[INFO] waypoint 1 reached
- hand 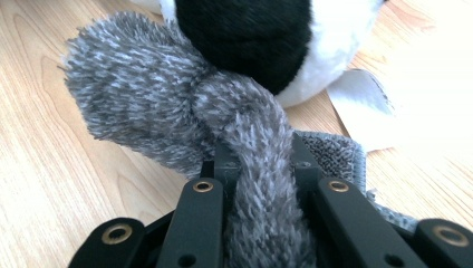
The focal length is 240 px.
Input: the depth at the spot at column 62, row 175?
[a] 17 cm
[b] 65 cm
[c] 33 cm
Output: [a] 17 cm
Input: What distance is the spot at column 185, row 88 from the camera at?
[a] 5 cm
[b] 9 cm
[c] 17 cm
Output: [b] 9 cm
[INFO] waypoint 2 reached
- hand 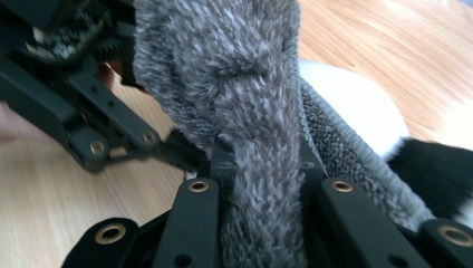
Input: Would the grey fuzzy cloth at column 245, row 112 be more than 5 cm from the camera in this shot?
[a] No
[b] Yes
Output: [b] Yes
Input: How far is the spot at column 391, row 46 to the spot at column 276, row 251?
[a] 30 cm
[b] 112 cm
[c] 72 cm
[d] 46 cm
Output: [a] 30 cm
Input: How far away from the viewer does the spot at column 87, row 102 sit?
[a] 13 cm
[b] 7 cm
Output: [a] 13 cm
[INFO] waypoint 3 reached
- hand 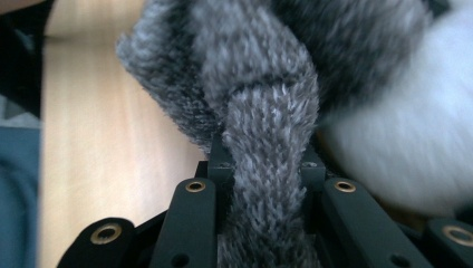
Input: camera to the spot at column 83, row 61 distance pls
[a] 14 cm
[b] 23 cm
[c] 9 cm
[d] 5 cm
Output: [b] 23 cm
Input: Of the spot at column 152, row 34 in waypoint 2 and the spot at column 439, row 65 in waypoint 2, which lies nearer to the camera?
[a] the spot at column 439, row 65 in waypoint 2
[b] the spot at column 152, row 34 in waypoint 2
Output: [b] the spot at column 152, row 34 in waypoint 2
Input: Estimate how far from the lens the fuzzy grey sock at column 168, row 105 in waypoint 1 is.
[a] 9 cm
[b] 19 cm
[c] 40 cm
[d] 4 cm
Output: [a] 9 cm
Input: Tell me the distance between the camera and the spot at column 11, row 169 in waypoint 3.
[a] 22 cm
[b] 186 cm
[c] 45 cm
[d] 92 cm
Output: [a] 22 cm
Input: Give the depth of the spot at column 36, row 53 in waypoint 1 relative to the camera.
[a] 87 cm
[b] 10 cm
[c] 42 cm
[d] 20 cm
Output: [d] 20 cm
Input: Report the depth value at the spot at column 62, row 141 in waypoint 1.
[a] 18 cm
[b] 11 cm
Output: [a] 18 cm
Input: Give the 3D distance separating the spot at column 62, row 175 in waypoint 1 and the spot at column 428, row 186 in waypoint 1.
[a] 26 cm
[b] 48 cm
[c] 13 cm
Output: [a] 26 cm
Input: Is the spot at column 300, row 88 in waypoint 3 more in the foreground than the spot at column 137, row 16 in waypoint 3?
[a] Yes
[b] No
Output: [a] Yes
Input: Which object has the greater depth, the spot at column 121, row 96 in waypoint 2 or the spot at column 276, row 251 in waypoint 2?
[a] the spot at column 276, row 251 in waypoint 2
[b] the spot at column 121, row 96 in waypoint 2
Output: [b] the spot at column 121, row 96 in waypoint 2
